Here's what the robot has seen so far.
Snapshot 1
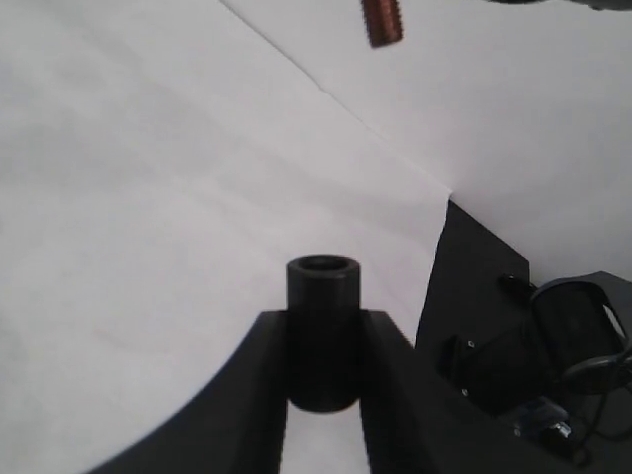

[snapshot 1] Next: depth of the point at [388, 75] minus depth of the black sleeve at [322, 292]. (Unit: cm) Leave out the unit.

63.1

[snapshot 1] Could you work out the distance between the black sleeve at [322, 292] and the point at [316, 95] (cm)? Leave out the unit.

70.9

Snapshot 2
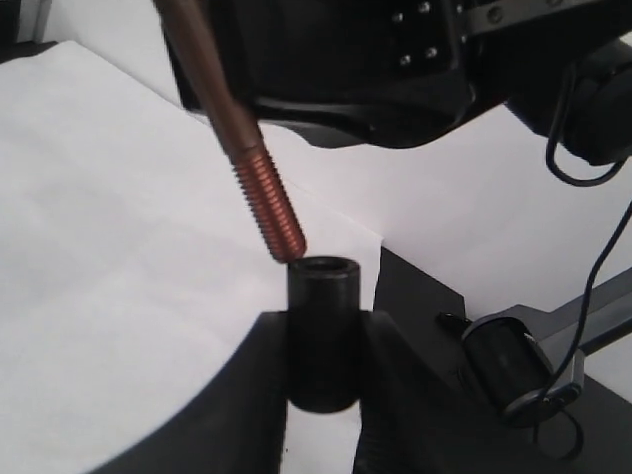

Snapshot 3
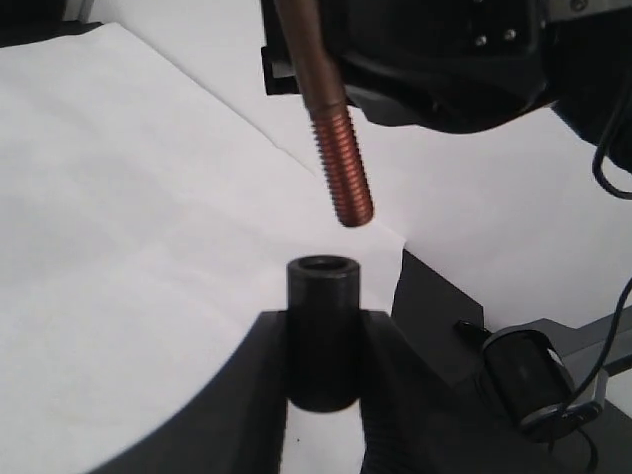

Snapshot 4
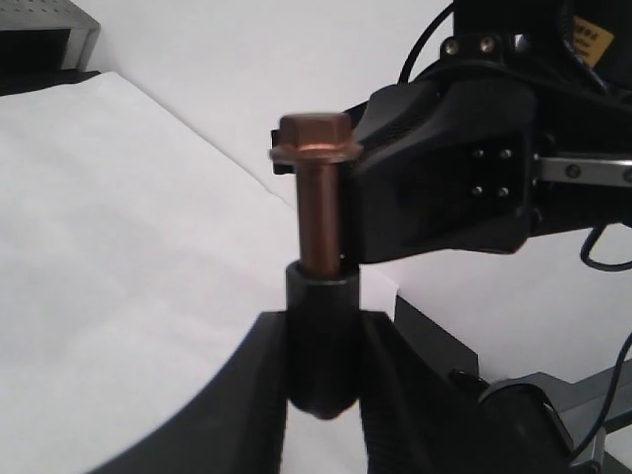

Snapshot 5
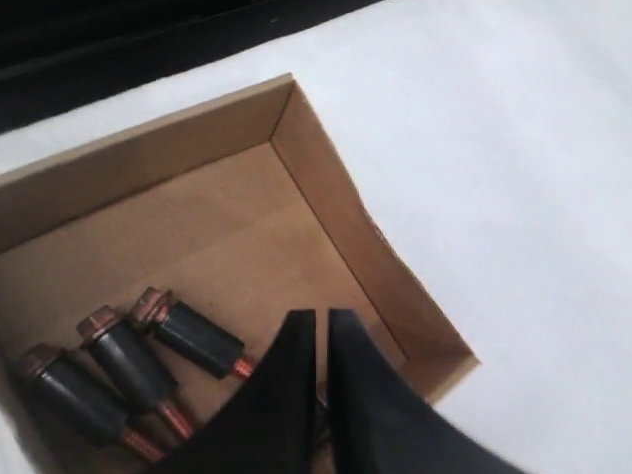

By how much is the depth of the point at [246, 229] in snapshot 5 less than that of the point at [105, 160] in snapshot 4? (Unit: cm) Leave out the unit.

40.2

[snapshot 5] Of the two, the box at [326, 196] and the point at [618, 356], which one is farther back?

point at [618, 356]

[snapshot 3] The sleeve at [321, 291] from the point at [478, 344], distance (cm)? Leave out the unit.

70.3

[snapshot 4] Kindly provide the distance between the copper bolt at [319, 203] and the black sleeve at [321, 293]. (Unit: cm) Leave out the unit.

1.9

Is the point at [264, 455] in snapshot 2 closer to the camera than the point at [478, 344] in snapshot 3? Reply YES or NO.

YES

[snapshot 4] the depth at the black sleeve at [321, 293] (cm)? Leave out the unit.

10.4

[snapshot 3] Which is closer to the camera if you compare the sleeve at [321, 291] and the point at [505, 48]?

sleeve at [321, 291]

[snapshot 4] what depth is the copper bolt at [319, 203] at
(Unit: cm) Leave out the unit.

10.2

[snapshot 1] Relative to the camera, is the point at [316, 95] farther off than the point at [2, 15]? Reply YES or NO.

YES

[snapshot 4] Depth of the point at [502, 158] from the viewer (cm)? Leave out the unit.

14.3

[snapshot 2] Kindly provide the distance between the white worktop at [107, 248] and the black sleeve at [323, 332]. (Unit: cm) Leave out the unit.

47.4

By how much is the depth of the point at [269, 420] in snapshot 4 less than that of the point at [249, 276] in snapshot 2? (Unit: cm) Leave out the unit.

52.0

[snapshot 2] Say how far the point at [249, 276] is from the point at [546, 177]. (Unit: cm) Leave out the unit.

45.9

